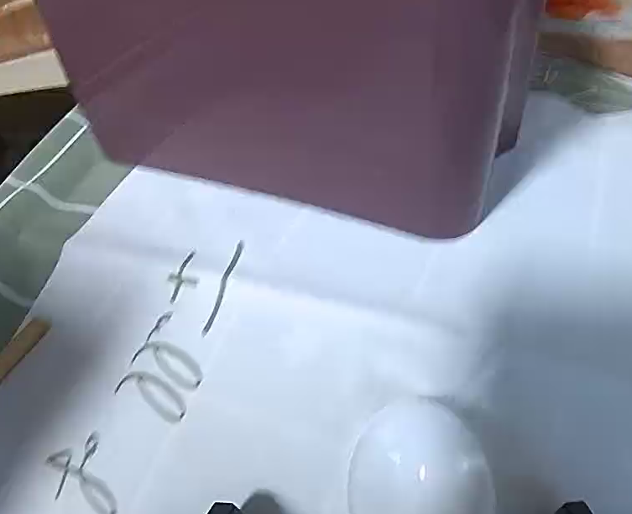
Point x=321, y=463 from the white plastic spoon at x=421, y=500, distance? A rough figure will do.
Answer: 1 inch
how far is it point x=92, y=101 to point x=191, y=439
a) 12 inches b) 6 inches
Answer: b
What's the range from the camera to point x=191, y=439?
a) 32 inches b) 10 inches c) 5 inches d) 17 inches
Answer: c
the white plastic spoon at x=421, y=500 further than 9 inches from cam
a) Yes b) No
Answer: b
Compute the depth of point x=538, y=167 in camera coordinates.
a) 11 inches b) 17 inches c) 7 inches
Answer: c
